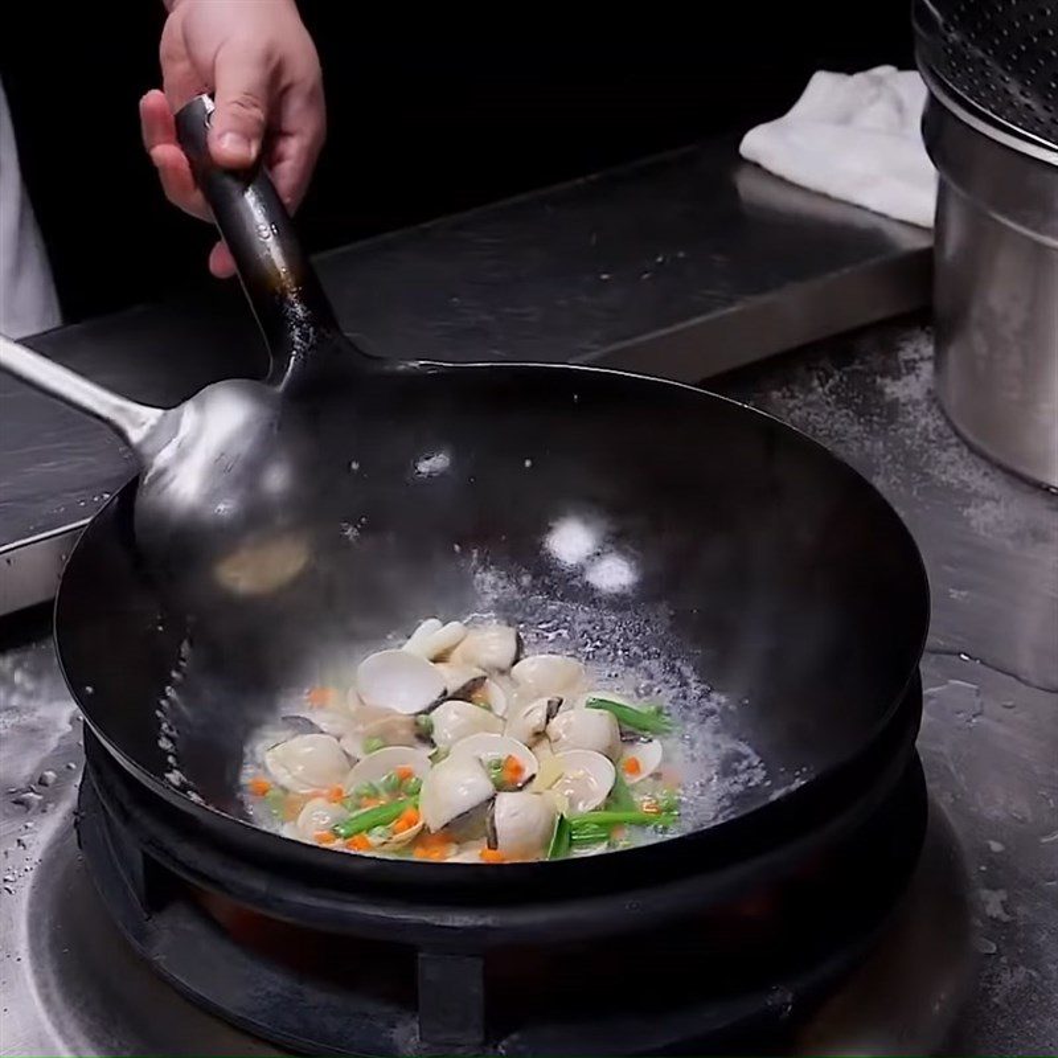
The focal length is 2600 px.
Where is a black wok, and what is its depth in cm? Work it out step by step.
Pixel: (499, 488)
Edges: (69, 561), (922, 587)
Apparent size = sqrt((922 - 69)**2 + (587 - 561)**2) = 853 px
Real size ~ 39.2 cm
Depth = focal length * real size / apparent size = 2600 * 39.2 / 853 = 119.5 cm
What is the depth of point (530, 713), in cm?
113.3
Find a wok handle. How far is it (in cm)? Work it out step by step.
Pixel: (263, 251)
Edges: (187, 103), (316, 357)
Apparent size = sqrt((316 - 187)**2 + (357 - 103)**2) = 285 px
Real size ~ 13.2 cm
Depth = focal length * real size / apparent size = 2600 * 13.2 / 285 = 120.4 cm
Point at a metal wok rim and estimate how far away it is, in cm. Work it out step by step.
Pixel: (569, 864)
Edges: (113, 751), (926, 573)
Apparent size = sqrt((926 - 113)**2 + (751 - 573)**2) = 832 px
Real size ~ 31.4 cm
Depth = focal length * real size / apparent size = 2600 * 31.4 / 832 = 98.1 cm
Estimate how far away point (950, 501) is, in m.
1.329
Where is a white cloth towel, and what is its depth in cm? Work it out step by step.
Pixel: (854, 143)
Edges: (751, 128), (931, 163)
Apparent size = sqrt((931 - 751)**2 + (163 - 128)**2) = 183 px
Real size ~ 10.9 cm
Depth = focal length * real size / apparent size = 2600 * 10.9 / 183 = 154.9 cm
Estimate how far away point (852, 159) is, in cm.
152.1
